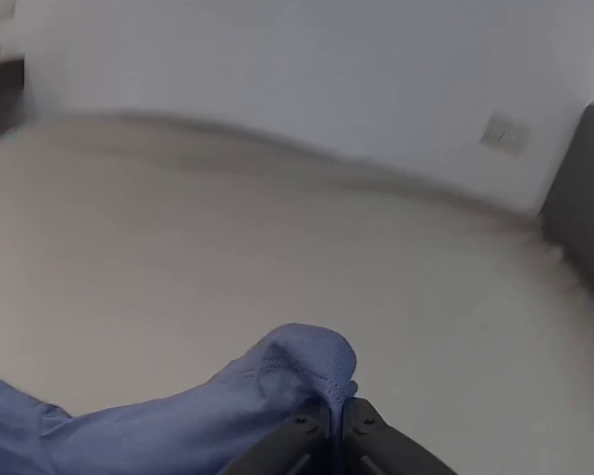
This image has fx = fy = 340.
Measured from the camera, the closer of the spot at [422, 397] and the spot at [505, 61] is the spot at [422, 397].
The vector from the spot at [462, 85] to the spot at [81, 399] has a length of one thousand two hundred forty-seven millimetres.
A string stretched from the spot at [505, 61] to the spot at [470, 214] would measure five hundred fifty millimetres.
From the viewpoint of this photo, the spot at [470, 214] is nine hundred eighty-two millimetres away.
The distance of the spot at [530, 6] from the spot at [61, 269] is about one thousand four hundred forty millimetres.
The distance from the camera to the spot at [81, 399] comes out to three hundred sixteen millimetres.
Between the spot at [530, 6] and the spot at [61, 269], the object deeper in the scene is the spot at [530, 6].
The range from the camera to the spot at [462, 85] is nine hundred eighty-five millimetres.
